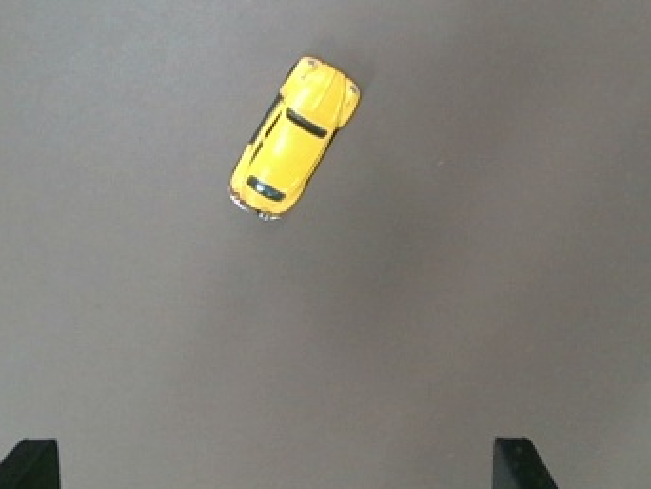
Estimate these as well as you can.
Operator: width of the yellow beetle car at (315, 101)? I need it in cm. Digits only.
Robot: 4.4
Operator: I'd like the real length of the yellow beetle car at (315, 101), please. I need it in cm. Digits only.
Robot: 11.1
